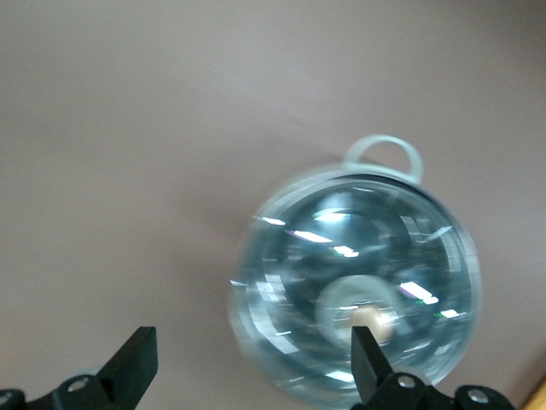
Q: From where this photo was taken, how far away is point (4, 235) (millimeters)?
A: Approximately 490 millimeters.
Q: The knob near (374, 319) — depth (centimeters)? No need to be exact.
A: 29 centimeters, roughly.
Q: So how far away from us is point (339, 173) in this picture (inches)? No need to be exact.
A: That's 12 inches.
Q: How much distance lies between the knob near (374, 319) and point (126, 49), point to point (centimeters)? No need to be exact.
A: Roughly 44 centimeters in a straight line.
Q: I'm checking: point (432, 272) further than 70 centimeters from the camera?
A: No.
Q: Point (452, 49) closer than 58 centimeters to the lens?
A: Yes.
